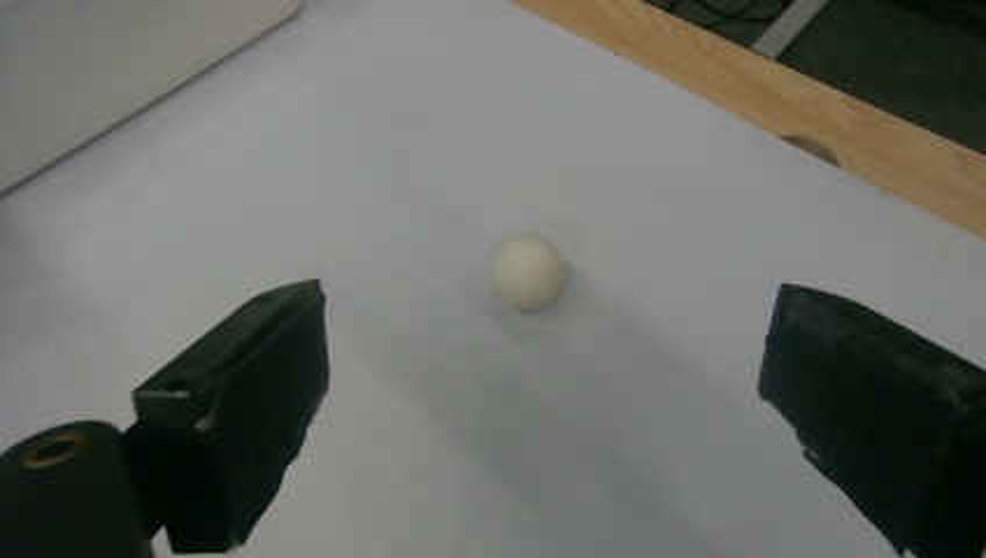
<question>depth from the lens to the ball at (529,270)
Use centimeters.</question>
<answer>25.0 centimeters from the camera.</answer>
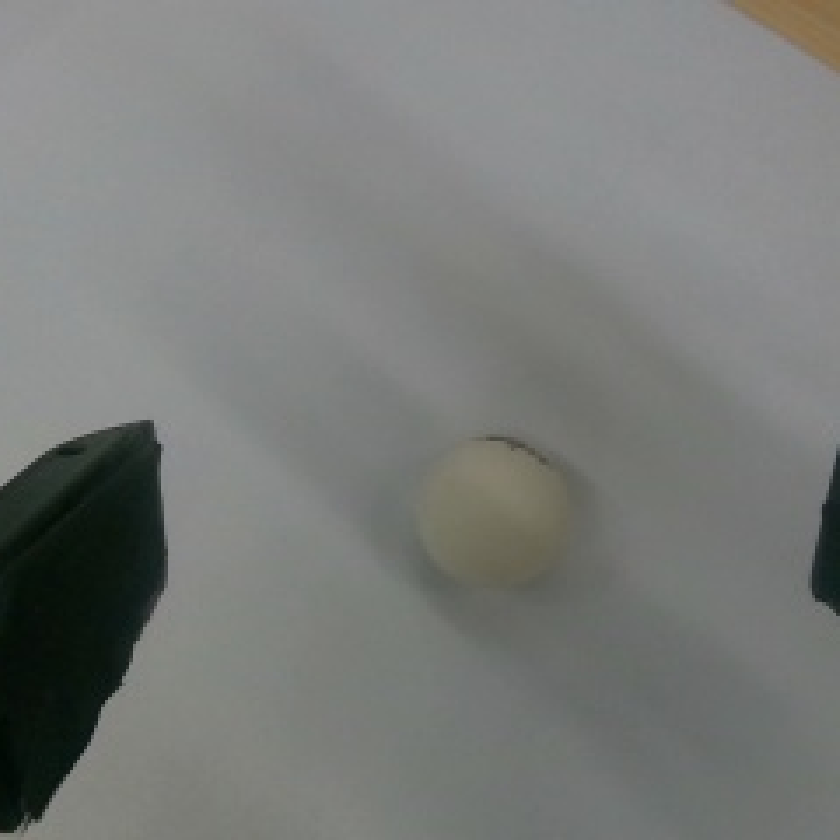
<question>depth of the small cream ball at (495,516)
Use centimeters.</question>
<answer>18.6 centimeters from the camera.</answer>
